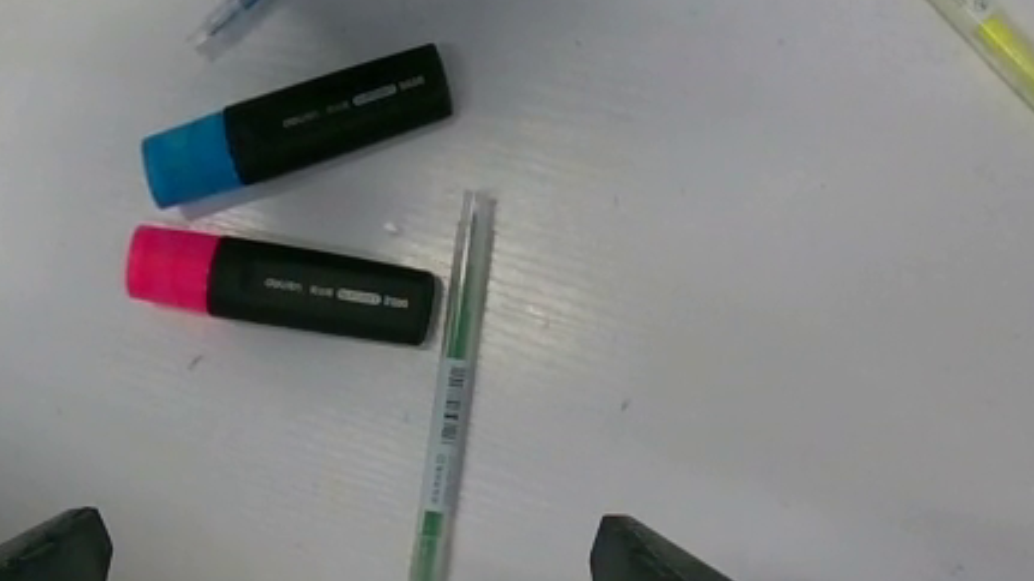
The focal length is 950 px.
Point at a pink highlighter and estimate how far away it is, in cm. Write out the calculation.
Location: (245, 279)
Endpoints: (127, 262), (433, 310)
Size in the image = √((433 − 127)² + (310 − 262)²) = 310 px
True size ≈ 10.5 cm
Distance = focal length × true size / size in the image = 950 × 10.5 / 310 = 32.2 cm
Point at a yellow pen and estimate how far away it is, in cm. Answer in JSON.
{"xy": [1018, 61], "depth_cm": 25.3}
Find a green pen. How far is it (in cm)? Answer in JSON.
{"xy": [473, 241], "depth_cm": 29.7}
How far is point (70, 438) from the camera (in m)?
0.342
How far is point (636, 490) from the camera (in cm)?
28.3
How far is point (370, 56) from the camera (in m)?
0.310
